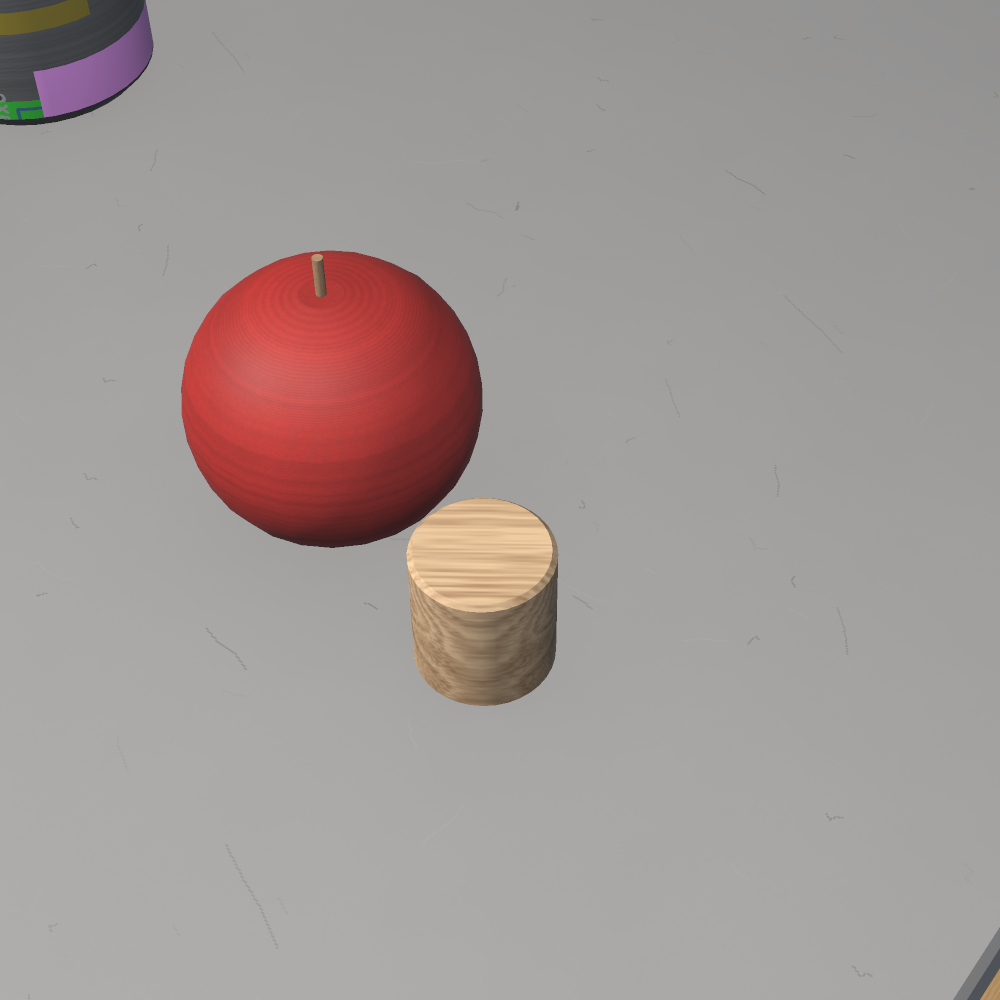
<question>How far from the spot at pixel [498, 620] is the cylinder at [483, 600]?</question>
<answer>0.6 cm.</answer>
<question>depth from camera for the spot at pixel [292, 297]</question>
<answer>38.0 cm.</answer>
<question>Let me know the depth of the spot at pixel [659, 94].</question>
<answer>54.5 cm.</answer>
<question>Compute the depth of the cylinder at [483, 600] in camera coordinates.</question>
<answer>35.8 cm.</answer>
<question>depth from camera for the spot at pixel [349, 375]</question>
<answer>37.0 cm.</answer>
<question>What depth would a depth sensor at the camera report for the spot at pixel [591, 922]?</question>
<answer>34.7 cm.</answer>
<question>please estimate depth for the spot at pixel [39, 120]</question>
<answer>53.2 cm.</answer>
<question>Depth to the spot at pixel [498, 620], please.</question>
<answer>36.0 cm.</answer>
